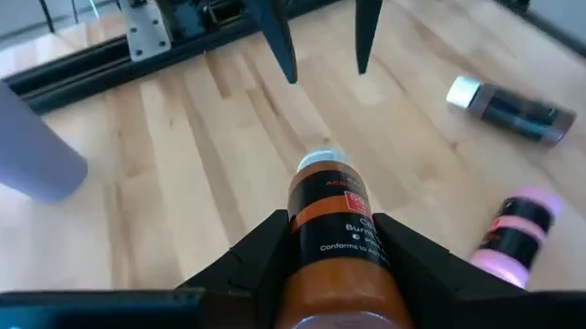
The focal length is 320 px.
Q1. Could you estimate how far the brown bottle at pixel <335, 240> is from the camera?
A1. 3.2 inches.

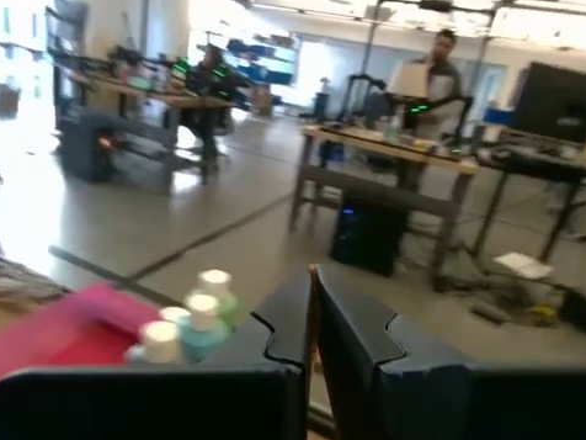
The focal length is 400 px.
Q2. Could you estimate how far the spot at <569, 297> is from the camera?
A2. 106.4 inches.

